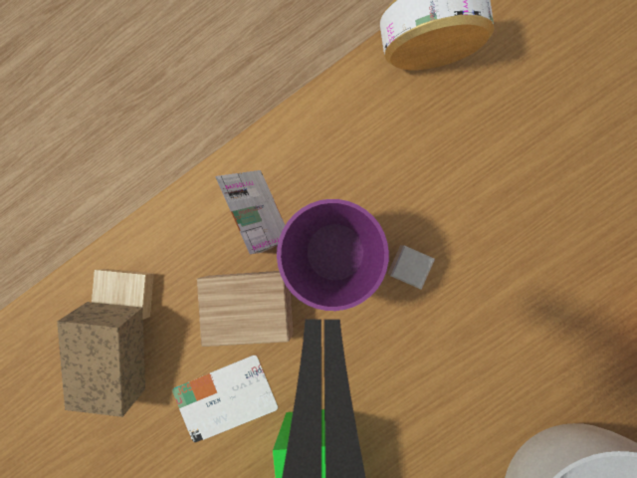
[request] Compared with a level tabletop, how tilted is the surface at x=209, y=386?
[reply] Approximately 0°.
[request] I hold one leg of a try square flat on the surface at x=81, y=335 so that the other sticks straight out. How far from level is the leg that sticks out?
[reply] Approximately 75°.
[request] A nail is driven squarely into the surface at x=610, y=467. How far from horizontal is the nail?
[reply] Approximately 90°.
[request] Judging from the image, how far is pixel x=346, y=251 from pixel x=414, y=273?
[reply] Approximately 6.4 cm.
